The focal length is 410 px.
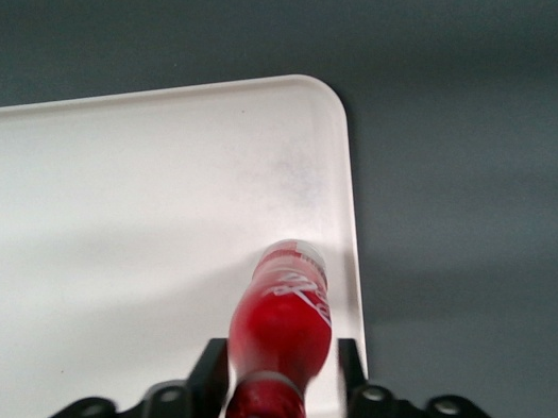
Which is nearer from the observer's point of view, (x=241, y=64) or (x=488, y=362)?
(x=241, y=64)

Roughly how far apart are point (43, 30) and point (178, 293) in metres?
0.208

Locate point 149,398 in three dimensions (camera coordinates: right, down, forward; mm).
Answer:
(-34, 49, 107)

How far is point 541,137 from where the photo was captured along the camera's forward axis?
0.934 ft

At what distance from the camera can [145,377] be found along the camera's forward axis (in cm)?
32.6

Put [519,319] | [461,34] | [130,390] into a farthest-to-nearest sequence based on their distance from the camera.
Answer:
[130,390]
[519,319]
[461,34]

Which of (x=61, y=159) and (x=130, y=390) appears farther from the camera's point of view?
(x=130, y=390)

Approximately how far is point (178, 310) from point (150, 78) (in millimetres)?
171

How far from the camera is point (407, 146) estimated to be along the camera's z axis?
11.45 inches

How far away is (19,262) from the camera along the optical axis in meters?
0.318

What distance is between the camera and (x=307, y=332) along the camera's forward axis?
0.182 m

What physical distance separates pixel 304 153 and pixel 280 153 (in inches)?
0.69

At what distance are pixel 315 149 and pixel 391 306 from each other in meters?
0.133

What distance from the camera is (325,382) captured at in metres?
0.316

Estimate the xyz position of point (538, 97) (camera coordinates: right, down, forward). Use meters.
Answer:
(0.185, -0.080, 0.281)

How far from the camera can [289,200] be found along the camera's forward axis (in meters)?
0.299

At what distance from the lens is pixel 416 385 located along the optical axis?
31.6 centimetres

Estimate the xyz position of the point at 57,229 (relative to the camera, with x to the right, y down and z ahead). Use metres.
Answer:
(-0.164, 0.015, 0.312)

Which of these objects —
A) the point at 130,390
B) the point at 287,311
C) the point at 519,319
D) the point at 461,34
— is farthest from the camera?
the point at 130,390

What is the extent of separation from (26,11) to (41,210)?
0.453 feet

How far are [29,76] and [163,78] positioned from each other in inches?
3.73

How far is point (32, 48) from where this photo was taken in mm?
296
